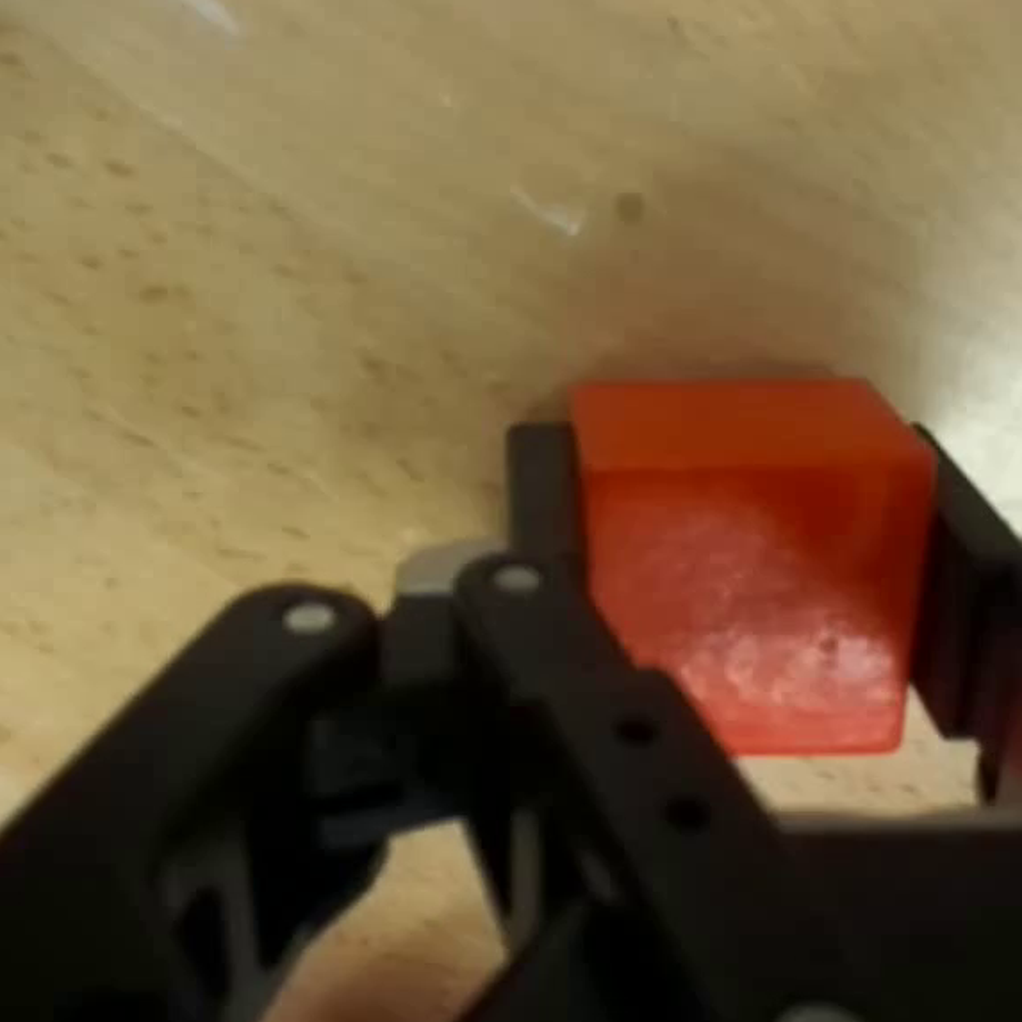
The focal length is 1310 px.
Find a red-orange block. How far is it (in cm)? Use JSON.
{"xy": [751, 478], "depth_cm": 13.7}
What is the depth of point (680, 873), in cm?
7.8
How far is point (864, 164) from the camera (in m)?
0.15
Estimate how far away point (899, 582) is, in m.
0.14
